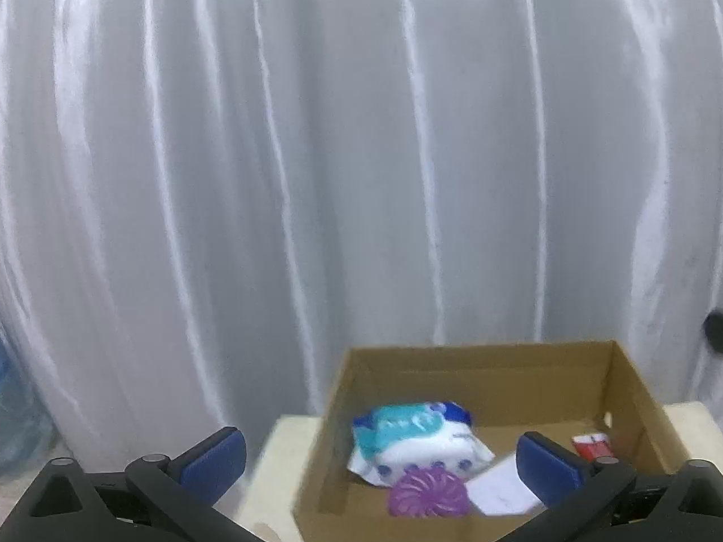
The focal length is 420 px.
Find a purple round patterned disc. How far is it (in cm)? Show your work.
Position in the image: (427, 493)
Edge pixels: (388, 493), (467, 491)
Span in pixels = √((467 − 388)² + (493 − 491)²) = 79 px
Real span ≈ 6.6 cm
Distance = focal length × real span / span in pixels = 420 × 6.6 / 79 = 35.1 cm
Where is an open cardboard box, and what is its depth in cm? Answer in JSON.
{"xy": [492, 377], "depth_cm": 44.2}
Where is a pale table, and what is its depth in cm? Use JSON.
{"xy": [718, 442], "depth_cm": 38.5}
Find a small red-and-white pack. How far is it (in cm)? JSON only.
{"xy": [593, 445], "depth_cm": 40.3}
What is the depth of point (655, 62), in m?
0.390
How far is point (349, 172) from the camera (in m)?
0.479
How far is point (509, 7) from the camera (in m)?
0.390
